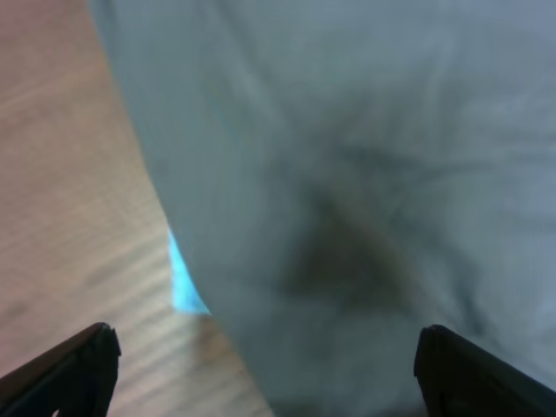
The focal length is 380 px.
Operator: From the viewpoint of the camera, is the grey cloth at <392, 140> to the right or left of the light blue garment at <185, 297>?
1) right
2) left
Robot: 1
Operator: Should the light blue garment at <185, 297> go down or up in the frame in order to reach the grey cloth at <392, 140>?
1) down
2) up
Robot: 2
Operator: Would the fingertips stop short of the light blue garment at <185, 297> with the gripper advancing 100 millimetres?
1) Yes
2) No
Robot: 2
